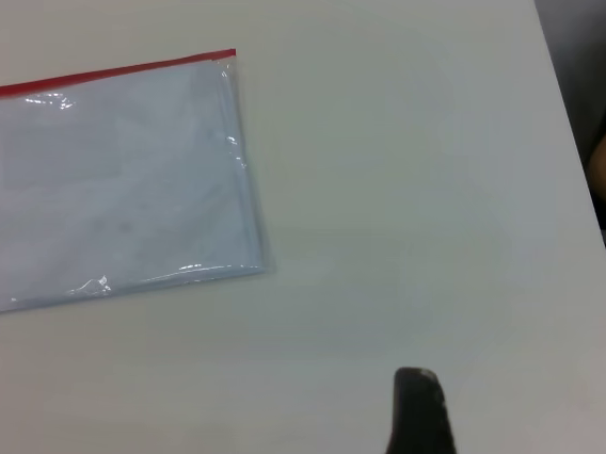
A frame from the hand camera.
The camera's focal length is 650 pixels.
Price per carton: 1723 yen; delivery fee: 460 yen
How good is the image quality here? The picture is a little soft and dim, but the main shapes are easy to make out.
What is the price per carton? 1723 yen
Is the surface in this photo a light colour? Yes, the surface is a pale, whitish grey.
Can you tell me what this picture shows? A clear plastic pouch with a red strip along its top edge lies flat on a pale tabletop, with a dark gripper tip poking in at the bottom.
The bag at 115,187 is how far from the surface at 66,262? ~3.1 in.
Tell me how far into the scene the surface at 36,453 sits, measured from the camera. ~17.4 in.
Is the bag at 115,187 nearer to the camera than the surface at 222,436, or the other way round? The surface at 222,436.
